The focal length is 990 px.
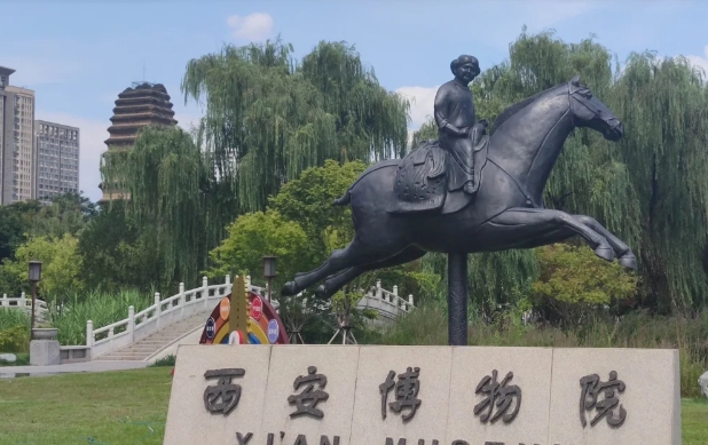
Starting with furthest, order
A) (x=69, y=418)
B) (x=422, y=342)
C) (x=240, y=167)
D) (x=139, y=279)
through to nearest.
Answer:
(x=139, y=279) → (x=240, y=167) → (x=422, y=342) → (x=69, y=418)

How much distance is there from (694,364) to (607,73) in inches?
418

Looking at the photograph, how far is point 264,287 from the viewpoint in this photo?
2732cm

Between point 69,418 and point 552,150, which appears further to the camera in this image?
point 69,418

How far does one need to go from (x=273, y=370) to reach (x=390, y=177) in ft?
6.96

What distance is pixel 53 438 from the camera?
991 cm

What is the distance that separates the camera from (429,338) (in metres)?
21.2

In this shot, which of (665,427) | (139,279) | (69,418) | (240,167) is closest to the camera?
(665,427)

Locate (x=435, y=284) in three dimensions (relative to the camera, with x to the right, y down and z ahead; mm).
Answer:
(2074, 1566, 24999)

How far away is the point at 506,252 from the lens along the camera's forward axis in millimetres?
23729

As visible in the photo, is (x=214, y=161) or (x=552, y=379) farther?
(x=214, y=161)

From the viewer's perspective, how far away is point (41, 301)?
120 ft

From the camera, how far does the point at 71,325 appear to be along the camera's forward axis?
2807 centimetres

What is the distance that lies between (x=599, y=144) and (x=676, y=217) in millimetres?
2651

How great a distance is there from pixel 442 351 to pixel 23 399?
866 cm

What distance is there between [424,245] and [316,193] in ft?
53.0

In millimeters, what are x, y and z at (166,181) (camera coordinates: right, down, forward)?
(-5394, -1188, 28445)

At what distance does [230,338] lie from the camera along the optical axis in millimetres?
14616

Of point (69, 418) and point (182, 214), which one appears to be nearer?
point (69, 418)

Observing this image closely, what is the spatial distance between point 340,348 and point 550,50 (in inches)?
734

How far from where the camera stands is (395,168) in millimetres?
9467

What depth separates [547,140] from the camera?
30.1 feet

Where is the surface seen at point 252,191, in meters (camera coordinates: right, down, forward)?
(-2.89, -0.88, 28.18)
